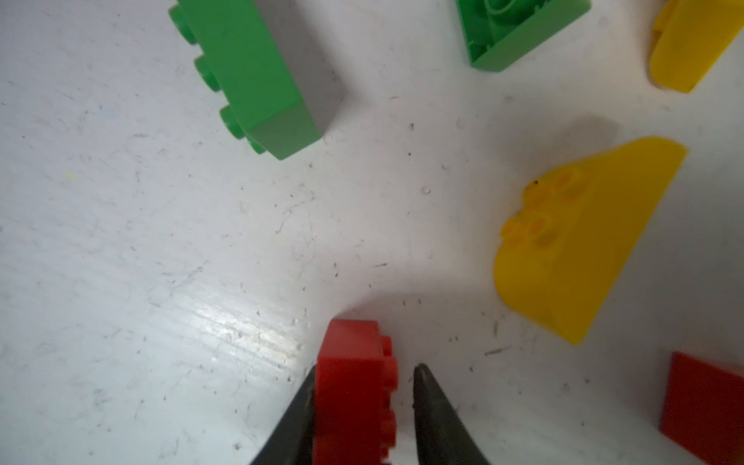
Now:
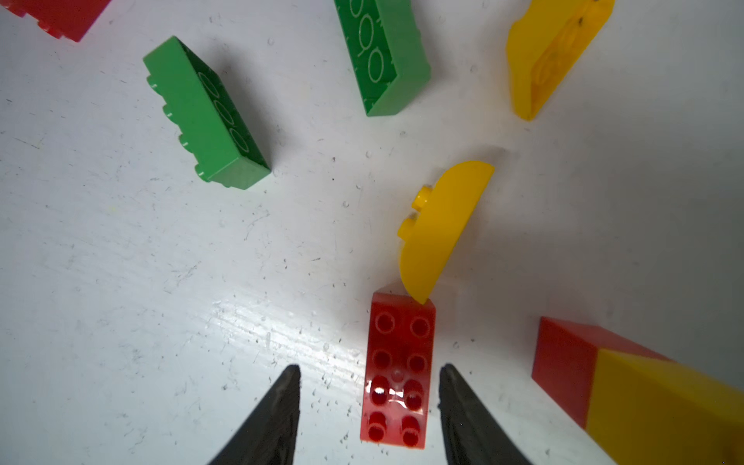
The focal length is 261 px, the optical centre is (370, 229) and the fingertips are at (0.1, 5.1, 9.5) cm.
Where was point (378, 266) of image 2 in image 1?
[466, 277]
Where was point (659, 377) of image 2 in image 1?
out of view
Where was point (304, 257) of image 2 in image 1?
[364, 261]
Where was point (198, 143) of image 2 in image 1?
[231, 72]
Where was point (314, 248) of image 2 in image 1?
[378, 249]
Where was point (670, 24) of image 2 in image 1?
out of view
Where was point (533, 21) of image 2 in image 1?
out of view
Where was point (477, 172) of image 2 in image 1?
[665, 153]
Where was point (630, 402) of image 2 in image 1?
out of view
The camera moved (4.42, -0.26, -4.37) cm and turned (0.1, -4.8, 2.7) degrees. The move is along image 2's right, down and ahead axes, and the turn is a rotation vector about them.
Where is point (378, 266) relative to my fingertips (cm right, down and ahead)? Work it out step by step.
Match in image 1: (466, 277)
Lens distortion: small
Without the rotation = (466, 277) rotated by (-0.1, 4.8, -2.7) degrees = (494, 274)
Parallax in x = 494 - 378 = 116 px
Pixels from centre = 494 - 370 = 124 px
Depth = (focal length × move right - pixels from centre × move ahead) / parallax = (261 × 4.42 - 124 × (-4.37)) / 116 = (1153.62 - (-541.88)) / 116 = 1695.5 / 116 = 14.6 cm
Right of the camera ≈ 0.4 cm
Down from the camera ≈ 1.9 cm
Offset = (right, down, depth) - fingertips = (0.4, 1.9, 14.6) - (0.1, 5.1, 9.5) = (0.3, -3.2, 5.1) cm
Is that point where the fingertips would close? no
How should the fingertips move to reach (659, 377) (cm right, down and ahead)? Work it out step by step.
Match in image 1: out of view, so can't triangulate
Estimated depth ≈ 8.5 cm
Right of the camera ≈ 9.4 cm
Down from the camera ≈ 4.5 cm
Offset = (right, down, depth) - fingertips = (9.4, 4.5, 8.5) - (0.1, 5.1, 9.5) = (9.3, -0.6, -1.0) cm
Is that point where the fingertips would close? no
